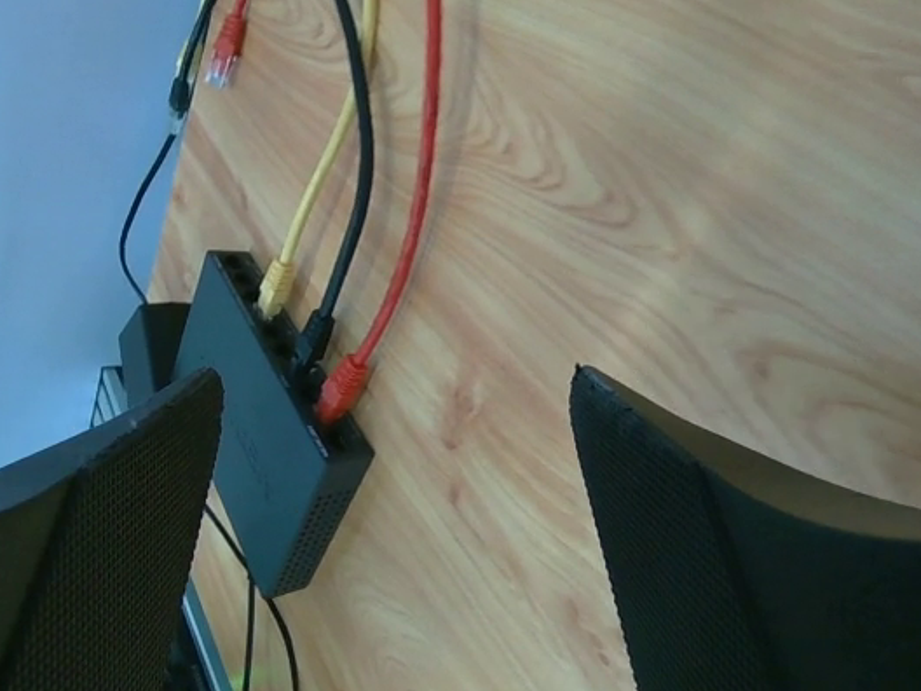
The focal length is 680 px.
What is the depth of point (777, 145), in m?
0.16
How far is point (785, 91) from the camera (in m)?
0.16
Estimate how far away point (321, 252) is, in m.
0.33
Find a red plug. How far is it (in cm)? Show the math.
Pixel: (229, 41)
Endpoints: (215, 86), (239, 14)
Apparent size = sqrt((239 - 215)^2 + (86 - 14)^2) = 76 px
Physical size ≈ 4.4 cm
Distance = focal length * physical size / apparent size = 680 * 4.4 / 76 = 39.4 cm
